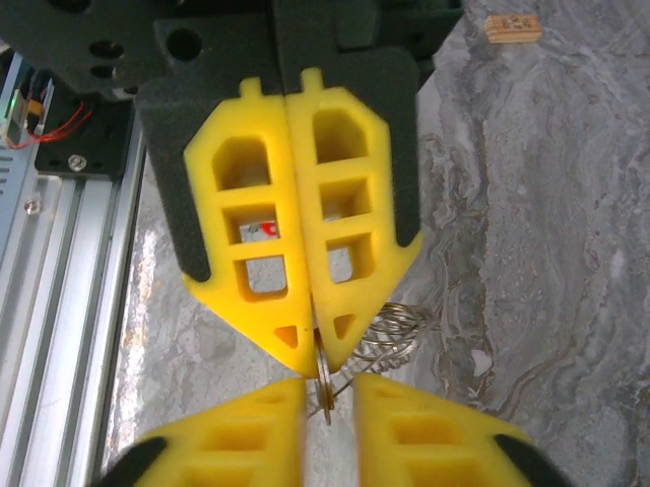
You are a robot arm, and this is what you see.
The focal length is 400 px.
Do you think the spot at pixel (270, 325) or the spot at pixel (122, 116) is closer to the camera?
Answer: the spot at pixel (270, 325)
distance from camera to the spot at pixel (447, 376)?
Answer: around 32.6 centimeters
What's the z-distance of the spot at pixel (382, 178) from the camera?
Answer: around 7.9 centimeters
What's the range from the camera to the spot at pixel (93, 230)?
Answer: around 33.0 centimeters
